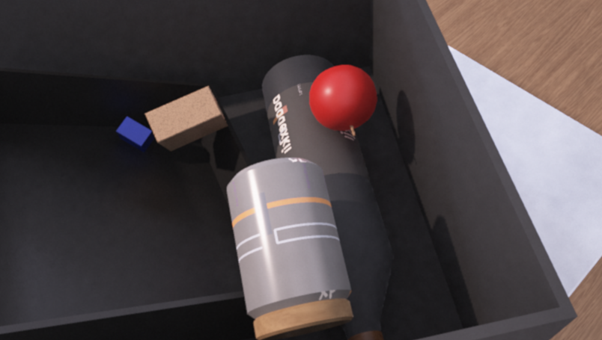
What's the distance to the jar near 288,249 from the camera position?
36.4 cm
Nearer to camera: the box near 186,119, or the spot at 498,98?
the box near 186,119
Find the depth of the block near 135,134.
55.7 cm
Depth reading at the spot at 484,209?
36.9 cm
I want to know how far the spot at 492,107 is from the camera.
62.7 cm
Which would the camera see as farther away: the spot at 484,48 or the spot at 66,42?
the spot at 484,48
